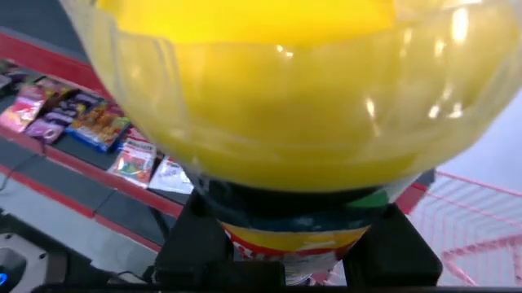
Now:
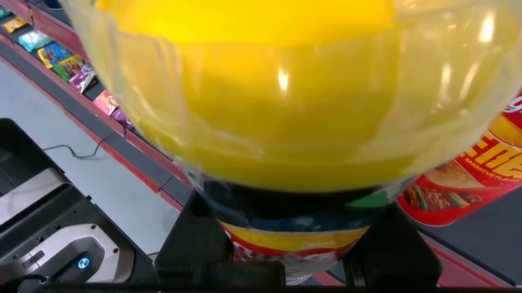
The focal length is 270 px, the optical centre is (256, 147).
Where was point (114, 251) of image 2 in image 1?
[40, 257]
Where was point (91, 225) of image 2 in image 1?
[6, 234]
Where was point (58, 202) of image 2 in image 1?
out of view
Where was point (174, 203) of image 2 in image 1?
[115, 227]
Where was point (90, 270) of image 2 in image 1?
[8, 285]
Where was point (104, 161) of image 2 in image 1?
[17, 195]
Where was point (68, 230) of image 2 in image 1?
out of view
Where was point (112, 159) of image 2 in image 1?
[29, 189]
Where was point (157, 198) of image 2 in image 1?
[91, 223]
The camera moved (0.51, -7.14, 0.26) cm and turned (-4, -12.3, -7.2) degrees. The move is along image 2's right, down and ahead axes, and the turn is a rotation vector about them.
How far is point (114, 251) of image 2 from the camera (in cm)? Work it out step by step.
Match in image 1: (40, 257)
Lens distortion: small
Corrected for the turn = (40, 257) rotated by (4, 12.3, 7.2) degrees = (117, 203)
Parallax in y = 203 - 251 = -48 px
Pixels from centre = 203 - 147 = 56 px
Depth = (focal length * move down - pixels from centre * move ahead) / parallax = (270 * (-7.14) - 56 * 0.26) / (-48) = (-1927.8 - 14.56) / (-48) = -1942.36 / (-48) = 40.5 cm
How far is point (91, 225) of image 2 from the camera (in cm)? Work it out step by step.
Match in image 1: (6, 234)
Lens distortion: small
Corrected for the turn = (6, 234) rotated by (4, 12.3, 7.2) degrees = (94, 179)
Parallax in y = 179 - 225 = -46 px
Pixels from centre = 179 - 147 = 32 px
Depth = (focal length * move down - pixels from centre * move ahead) / parallax = (270 * (-7.14) - 32 * 0.26) / (-46) = (-1927.8 - 8.32) / (-46) = -1936.12 / (-46) = 42.1 cm
